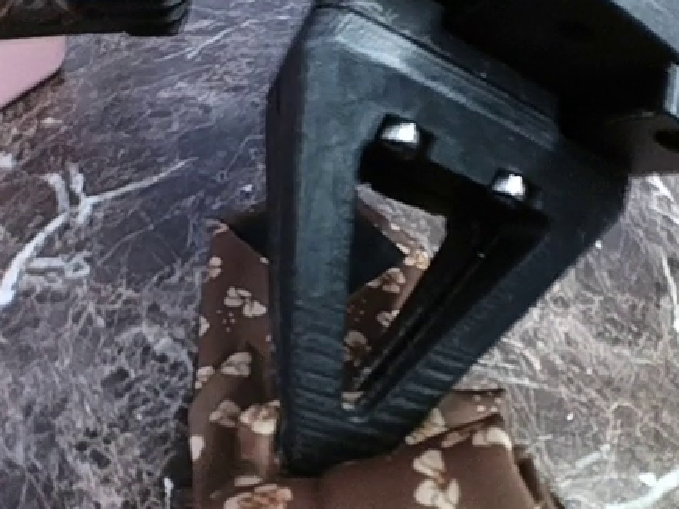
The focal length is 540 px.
Need to know if the point at 91,136 is further from the camera than the point at 209,310. Return a boolean.
true
Could you tell me how far apart the point at 30,218 and the point at 63,464 really are in mm? A rough figure will do.
89 millimeters
Tell me the depth offset from the point at 63,464 to the point at 69,157. (in mm) A rough figure will do.
77 millimeters
distance camera the point at 341,112
(in mm) A rough figure will do.
75 millimeters
Tell me the distance from the viewpoint to the point at 30,218. (in mm) A rough figure will do.
160 millimeters
how far is the point at 22,290 from the point at 91,136 in real life
(in mm) A rough figure will do.
81 millimeters
What distance is the point at 22,290 from the camera at in mm? A rough figure will do.
140 millimeters
